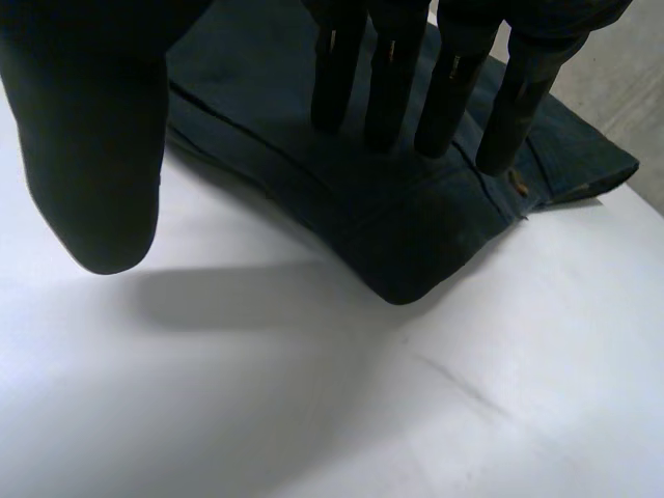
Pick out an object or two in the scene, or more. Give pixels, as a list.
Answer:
- shorts (415,229)

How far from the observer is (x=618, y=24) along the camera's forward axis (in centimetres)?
53.9

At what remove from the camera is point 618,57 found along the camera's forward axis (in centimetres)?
54.1

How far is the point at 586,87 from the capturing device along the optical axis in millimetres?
574

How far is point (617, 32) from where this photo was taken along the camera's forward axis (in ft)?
1.773

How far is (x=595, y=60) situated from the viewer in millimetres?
564

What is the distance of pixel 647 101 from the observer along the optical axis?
0.519m
